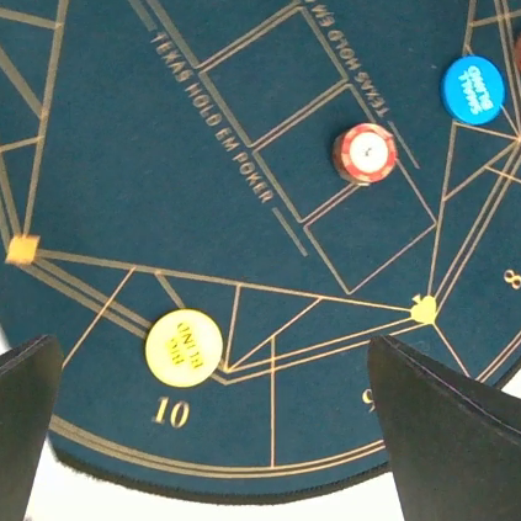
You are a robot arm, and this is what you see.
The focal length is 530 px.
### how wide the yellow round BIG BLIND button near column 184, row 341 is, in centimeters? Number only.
5.1

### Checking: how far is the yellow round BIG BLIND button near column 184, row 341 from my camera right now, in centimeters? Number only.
35.3

